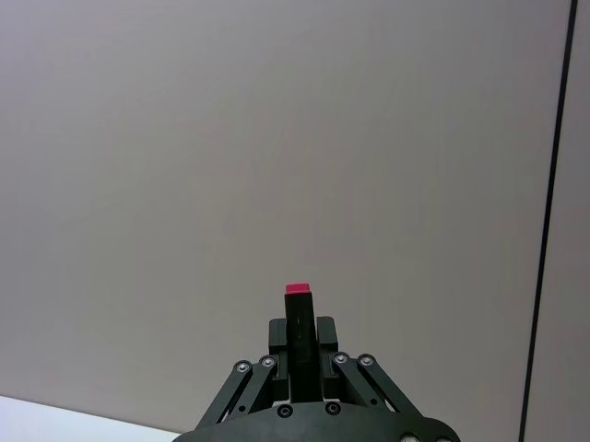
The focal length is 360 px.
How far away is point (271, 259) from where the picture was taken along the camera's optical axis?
14.61 inches

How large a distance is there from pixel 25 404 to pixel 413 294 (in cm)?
54.3

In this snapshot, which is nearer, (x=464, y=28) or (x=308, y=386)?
(x=308, y=386)

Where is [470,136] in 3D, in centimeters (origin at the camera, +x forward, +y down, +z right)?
(29.4, -6.9, 14.5)

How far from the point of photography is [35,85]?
1.292 ft

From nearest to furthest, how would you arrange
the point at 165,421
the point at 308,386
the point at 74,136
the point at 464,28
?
the point at 308,386 → the point at 464,28 → the point at 74,136 → the point at 165,421

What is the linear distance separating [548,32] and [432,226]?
0.167 m

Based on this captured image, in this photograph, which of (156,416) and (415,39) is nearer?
(415,39)

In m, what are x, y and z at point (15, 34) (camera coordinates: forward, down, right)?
(0.384, -0.199, -0.296)

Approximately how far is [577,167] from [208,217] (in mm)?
327

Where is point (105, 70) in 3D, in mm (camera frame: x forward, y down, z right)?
(371, -156, -193)

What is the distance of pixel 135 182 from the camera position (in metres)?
0.395

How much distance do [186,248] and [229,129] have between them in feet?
0.454

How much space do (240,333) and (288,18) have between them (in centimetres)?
32.0

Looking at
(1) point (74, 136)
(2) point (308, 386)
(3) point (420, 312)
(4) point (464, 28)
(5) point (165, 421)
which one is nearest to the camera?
(2) point (308, 386)

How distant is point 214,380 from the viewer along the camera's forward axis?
1.410ft

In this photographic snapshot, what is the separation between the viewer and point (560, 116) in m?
0.273

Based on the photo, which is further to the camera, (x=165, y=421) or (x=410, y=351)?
(x=165, y=421)

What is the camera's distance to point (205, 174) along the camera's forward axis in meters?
0.370

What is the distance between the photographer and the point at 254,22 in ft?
1.057

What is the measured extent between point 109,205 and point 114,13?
199mm

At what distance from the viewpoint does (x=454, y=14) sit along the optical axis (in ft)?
0.917

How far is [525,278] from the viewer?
0.307m
